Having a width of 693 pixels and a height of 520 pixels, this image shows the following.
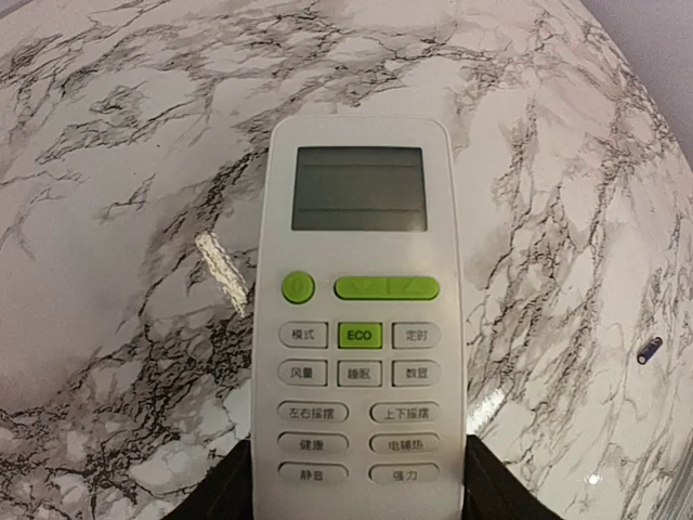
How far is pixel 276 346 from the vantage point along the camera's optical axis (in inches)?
3.49

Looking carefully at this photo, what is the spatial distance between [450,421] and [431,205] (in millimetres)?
58

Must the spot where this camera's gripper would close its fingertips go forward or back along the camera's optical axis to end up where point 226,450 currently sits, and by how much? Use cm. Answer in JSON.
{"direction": "forward", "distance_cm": 5.4}

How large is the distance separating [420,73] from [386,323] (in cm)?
21.1

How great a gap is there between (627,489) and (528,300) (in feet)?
0.729

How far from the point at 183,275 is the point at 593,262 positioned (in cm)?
28.7

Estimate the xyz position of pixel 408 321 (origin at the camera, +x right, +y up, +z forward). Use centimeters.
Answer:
(1.4, -1.3, 9.0)

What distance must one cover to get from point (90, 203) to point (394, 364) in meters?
0.164

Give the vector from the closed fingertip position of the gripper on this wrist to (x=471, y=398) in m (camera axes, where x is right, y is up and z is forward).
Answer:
(0.066, -0.020, 0.098)

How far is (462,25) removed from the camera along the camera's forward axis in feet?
0.866

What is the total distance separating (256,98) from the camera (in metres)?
0.188

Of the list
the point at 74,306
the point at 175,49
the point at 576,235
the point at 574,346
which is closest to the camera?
the point at 74,306

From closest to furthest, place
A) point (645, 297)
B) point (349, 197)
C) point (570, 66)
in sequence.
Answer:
point (349, 197) < point (645, 297) < point (570, 66)

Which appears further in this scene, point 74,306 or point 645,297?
point 645,297

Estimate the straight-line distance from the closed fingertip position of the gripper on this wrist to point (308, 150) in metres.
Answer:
0.089

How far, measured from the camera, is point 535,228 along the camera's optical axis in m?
0.233

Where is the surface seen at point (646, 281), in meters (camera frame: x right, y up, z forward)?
(0.286, -0.013, 0.277)

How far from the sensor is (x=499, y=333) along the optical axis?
205 mm

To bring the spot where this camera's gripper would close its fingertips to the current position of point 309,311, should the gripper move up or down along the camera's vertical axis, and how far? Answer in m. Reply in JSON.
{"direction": "up", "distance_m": 0.042}

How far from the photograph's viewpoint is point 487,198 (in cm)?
22.4

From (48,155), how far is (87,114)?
0.104 feet

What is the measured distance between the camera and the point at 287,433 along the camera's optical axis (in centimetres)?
8.3

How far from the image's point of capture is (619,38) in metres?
0.412

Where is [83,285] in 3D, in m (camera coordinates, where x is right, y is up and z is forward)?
(-0.127, -0.008, 0.141)

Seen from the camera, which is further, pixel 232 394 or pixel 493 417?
pixel 493 417

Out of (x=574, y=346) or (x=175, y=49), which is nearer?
(x=175, y=49)

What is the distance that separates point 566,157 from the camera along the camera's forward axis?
266 millimetres
